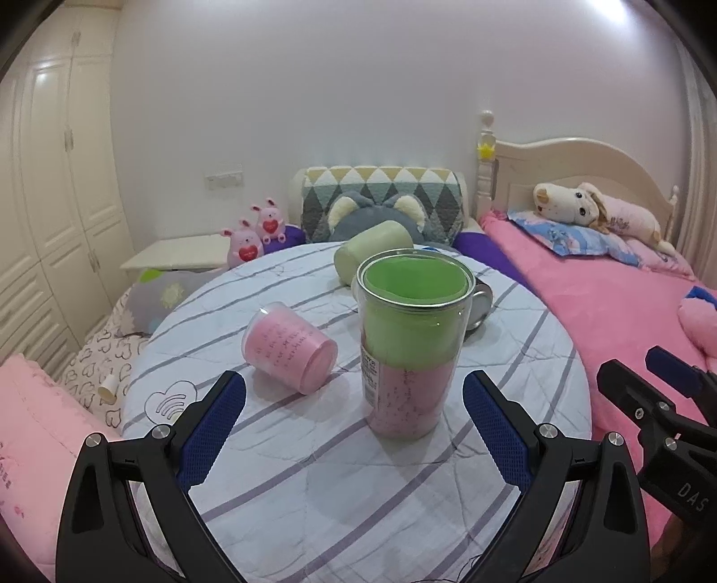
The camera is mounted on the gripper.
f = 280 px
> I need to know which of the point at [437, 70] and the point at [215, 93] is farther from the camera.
The point at [215, 93].
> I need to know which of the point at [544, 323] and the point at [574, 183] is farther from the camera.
The point at [574, 183].
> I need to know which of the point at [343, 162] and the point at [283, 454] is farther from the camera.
The point at [343, 162].
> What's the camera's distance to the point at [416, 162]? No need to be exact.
113cm.
